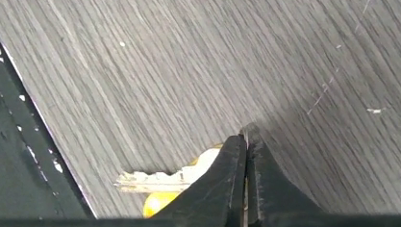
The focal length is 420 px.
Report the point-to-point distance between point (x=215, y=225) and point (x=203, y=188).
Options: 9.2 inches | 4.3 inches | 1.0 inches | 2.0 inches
1.0 inches
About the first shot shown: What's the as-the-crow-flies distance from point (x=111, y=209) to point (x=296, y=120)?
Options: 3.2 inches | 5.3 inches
3.2 inches
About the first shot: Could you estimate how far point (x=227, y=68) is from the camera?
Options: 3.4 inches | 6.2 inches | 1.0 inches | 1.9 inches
6.2 inches
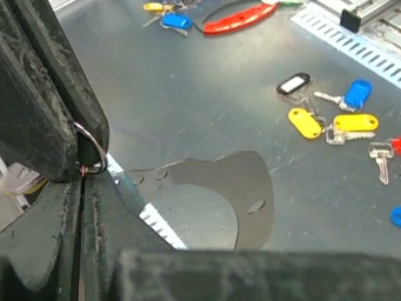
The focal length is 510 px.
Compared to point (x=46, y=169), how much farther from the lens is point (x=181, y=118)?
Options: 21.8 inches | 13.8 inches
21.8 inches
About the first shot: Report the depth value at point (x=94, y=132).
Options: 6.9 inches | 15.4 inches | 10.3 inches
6.9 inches
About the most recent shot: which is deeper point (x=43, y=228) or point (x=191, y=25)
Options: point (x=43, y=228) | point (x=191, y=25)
point (x=191, y=25)
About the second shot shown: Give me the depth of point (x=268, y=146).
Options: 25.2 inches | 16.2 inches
25.2 inches
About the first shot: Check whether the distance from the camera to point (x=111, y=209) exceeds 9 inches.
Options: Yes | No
No
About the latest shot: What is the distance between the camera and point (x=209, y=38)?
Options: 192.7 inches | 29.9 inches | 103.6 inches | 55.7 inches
29.9 inches
